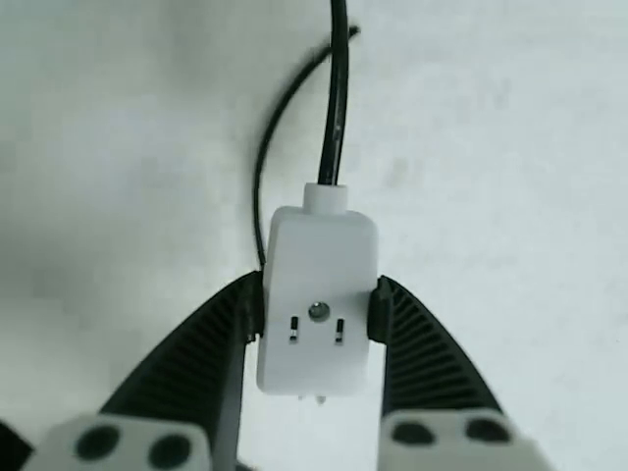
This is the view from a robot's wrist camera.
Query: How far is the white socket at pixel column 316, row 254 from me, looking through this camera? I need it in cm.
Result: Depth: 12.5 cm.
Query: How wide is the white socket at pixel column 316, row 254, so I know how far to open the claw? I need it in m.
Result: It's about 0.030 m across.
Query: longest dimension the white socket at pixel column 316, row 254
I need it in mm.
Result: About 60 mm, I think.
